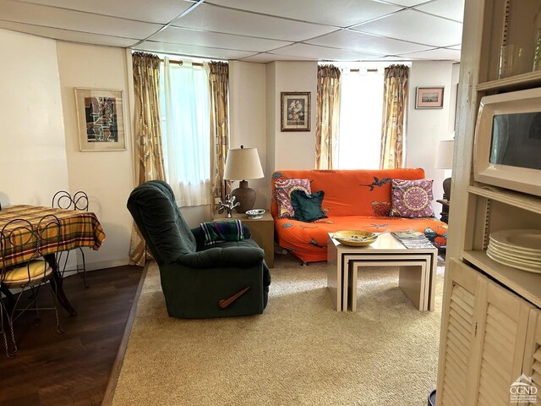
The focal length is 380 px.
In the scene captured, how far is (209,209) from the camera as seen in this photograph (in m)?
4.73

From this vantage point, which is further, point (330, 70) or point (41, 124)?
point (330, 70)

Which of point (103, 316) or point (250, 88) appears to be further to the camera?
point (250, 88)

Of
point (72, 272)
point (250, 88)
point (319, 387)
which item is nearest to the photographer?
point (319, 387)

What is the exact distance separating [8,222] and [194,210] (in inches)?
89.0

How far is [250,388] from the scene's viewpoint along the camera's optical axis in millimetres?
2168

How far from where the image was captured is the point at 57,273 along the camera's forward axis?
2963 millimetres

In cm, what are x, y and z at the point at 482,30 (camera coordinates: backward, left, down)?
(-139, -77, -63)

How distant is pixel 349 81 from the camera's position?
491 centimetres

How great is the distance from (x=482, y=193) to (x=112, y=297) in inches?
123

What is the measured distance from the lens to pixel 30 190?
11.4ft

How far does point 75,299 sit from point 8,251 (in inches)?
42.7

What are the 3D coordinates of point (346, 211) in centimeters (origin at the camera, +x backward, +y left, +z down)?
(-458, -90, 10)

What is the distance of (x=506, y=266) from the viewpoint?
1.39 meters

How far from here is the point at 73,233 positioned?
290 centimetres

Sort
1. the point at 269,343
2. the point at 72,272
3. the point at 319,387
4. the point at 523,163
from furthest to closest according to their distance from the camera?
the point at 72,272 > the point at 269,343 > the point at 319,387 > the point at 523,163

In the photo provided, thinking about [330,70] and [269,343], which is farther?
[330,70]

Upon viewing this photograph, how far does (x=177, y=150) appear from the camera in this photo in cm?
444

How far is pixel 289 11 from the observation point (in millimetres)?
2727

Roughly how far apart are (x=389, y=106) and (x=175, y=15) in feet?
9.98

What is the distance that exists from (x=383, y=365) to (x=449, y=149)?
9.38 feet

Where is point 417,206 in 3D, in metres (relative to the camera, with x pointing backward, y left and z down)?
(-4.43, -1.69, 0.04)

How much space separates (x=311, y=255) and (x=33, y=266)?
8.14 feet
